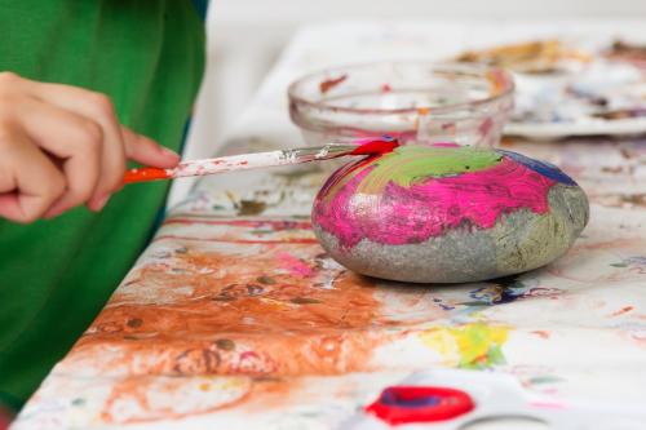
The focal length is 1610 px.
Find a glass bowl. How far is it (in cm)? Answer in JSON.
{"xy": [405, 103], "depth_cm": 88.1}
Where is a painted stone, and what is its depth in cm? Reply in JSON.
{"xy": [448, 213], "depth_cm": 63.5}
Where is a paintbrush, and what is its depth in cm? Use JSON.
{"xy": [259, 159], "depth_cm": 67.7}
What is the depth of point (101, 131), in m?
0.618
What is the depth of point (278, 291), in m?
0.657
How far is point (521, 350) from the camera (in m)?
0.593
